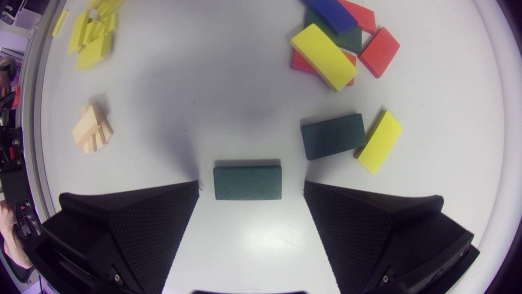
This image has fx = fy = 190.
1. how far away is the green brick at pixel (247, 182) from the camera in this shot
Roughly 11.1 centimetres
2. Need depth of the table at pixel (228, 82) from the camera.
Roughly 11.3 centimetres
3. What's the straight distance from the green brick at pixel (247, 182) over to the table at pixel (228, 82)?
Roughly 6.3 centimetres
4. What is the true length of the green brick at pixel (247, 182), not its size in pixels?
Roughly 4.1 centimetres
